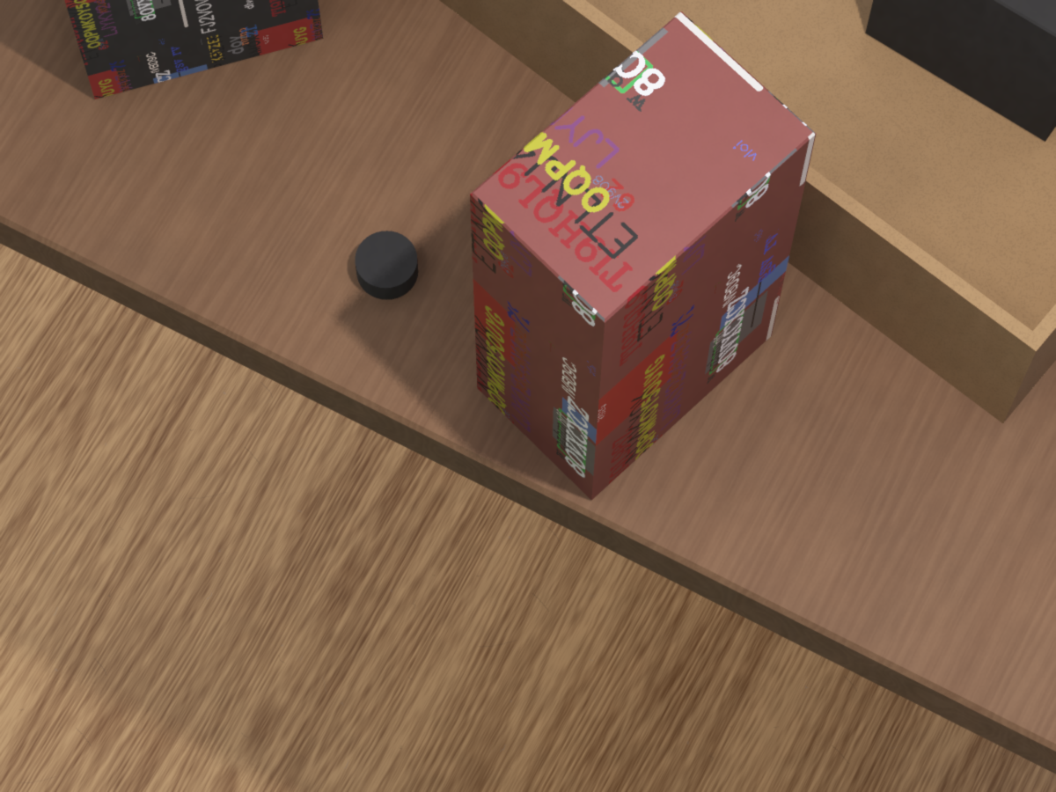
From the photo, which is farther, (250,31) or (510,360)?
(250,31)

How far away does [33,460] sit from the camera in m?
1.90

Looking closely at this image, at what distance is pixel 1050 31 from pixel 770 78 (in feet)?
0.41

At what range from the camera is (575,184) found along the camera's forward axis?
0.93m

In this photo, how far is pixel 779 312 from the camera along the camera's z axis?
1.11m

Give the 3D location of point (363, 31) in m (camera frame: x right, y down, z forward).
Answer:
(-0.066, -0.148, 1.154)

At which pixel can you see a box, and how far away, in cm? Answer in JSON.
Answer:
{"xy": [634, 252], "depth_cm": 92.5}

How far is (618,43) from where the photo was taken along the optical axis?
107.0 centimetres

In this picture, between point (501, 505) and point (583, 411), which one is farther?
point (501, 505)

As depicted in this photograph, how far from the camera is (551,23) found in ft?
3.60

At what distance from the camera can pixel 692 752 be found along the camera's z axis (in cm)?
182.8

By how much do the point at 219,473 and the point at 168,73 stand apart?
2.551 feet

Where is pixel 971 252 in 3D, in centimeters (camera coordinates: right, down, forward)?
(17.4, -5.6, 111.7)

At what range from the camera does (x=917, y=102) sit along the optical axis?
1.14 metres

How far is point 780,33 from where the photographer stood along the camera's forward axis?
1151 millimetres

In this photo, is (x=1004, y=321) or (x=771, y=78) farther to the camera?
(x=771, y=78)

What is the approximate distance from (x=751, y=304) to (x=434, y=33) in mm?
197

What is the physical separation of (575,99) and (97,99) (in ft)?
0.63
